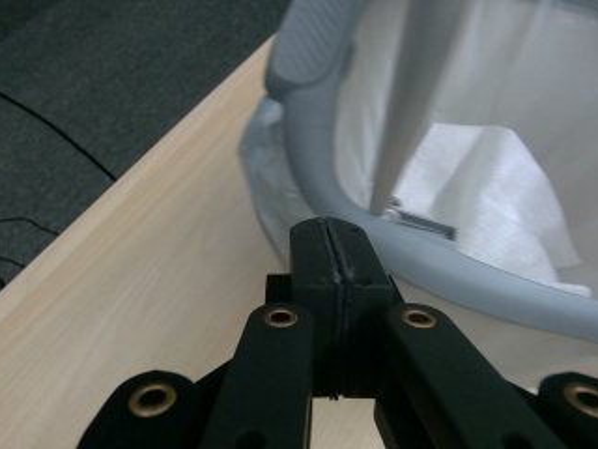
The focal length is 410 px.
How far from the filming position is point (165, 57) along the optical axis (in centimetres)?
137.4

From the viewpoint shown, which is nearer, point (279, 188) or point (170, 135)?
point (279, 188)

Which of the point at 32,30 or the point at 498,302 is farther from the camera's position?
the point at 32,30

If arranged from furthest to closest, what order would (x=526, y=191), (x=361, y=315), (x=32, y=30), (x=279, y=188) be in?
(x=32, y=30) → (x=526, y=191) → (x=279, y=188) → (x=361, y=315)

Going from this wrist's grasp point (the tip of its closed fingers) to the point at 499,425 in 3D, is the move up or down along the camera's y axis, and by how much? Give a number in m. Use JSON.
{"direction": "down", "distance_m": 0.017}

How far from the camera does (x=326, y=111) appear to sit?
0.149 metres

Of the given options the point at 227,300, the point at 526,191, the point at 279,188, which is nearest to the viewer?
the point at 279,188

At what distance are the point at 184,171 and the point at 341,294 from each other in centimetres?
37.1

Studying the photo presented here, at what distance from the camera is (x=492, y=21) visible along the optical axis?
0.756 ft

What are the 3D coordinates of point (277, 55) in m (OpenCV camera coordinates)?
(-0.008, -0.065, 0.156)

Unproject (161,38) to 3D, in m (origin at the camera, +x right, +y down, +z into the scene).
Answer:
(-0.484, -0.655, 1.409)

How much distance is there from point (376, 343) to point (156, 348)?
31.0cm

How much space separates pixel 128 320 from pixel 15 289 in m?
0.109

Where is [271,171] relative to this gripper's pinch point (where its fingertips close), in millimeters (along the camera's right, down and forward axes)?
(-17, -28, 42)

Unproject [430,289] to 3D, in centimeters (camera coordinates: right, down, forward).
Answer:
(3.7, 1.8, 11.6)

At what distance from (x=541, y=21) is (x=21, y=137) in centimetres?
137.6

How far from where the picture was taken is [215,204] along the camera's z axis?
1.340 ft

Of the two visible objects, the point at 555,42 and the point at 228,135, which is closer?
the point at 555,42

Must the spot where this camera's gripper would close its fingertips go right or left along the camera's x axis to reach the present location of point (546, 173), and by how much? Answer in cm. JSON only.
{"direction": "right", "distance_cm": 13.3}

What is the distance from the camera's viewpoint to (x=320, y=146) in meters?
0.144

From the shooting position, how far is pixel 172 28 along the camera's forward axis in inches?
56.49

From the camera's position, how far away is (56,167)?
1159 millimetres

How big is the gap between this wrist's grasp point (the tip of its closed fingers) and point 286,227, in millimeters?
41

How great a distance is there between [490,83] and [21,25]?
5.530ft

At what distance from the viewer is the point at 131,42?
1392 millimetres

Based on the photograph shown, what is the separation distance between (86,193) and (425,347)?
1242 millimetres

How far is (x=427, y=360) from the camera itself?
63 millimetres
